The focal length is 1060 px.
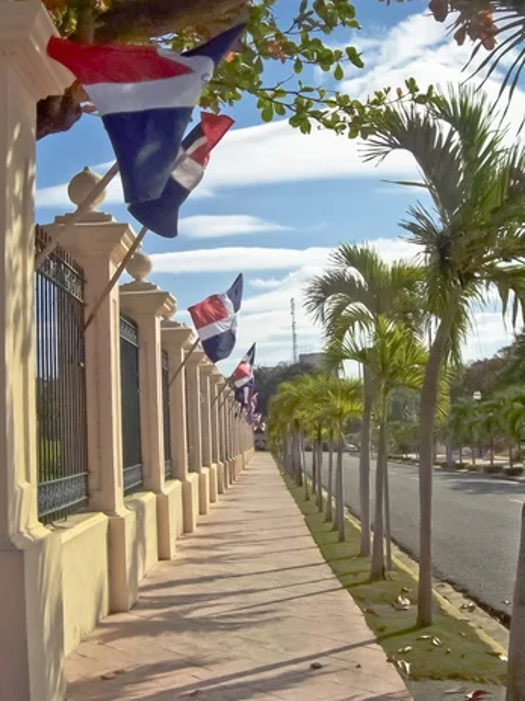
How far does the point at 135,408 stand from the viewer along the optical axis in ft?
42.2

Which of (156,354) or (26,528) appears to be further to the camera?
(156,354)

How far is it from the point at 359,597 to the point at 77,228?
447cm

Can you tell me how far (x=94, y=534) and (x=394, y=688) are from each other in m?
3.06

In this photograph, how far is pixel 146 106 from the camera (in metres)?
5.61

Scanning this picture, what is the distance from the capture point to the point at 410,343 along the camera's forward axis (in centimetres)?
1208

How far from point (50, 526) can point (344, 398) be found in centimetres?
1013

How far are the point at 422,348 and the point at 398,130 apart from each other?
432 centimetres

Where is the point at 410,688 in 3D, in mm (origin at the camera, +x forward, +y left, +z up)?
(6753, -939, -2141)

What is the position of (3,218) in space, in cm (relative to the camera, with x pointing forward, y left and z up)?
(565, 137, 70)

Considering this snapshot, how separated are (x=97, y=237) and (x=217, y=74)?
1798 mm

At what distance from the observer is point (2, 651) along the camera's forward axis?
5437 millimetres

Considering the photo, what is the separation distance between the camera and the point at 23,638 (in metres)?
5.43

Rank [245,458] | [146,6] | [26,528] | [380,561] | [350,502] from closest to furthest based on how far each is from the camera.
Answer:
[26,528] < [146,6] < [380,561] < [350,502] < [245,458]

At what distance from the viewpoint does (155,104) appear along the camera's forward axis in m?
5.62

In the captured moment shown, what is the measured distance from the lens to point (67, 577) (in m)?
7.61

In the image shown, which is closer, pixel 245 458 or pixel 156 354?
pixel 156 354

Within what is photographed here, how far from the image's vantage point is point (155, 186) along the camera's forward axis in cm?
575

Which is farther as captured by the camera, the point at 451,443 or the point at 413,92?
the point at 451,443

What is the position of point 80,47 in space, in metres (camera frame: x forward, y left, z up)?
(5.63, 0.96, 1.61)

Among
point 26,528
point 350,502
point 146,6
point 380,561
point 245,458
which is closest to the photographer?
point 26,528

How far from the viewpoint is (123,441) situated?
37.8 feet

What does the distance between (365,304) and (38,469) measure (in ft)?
18.1
